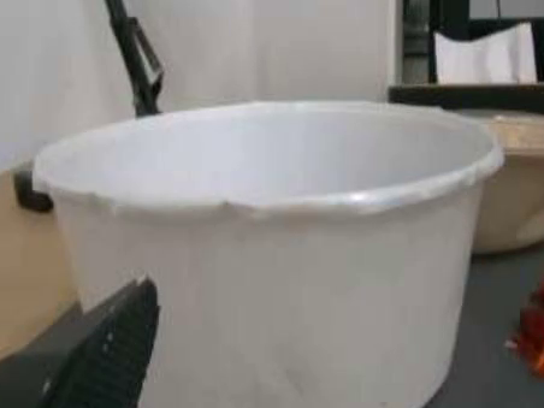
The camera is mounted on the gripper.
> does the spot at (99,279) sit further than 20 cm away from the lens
yep
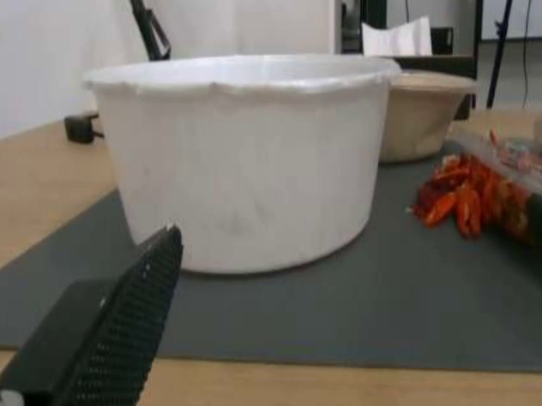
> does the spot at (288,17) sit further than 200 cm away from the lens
nope
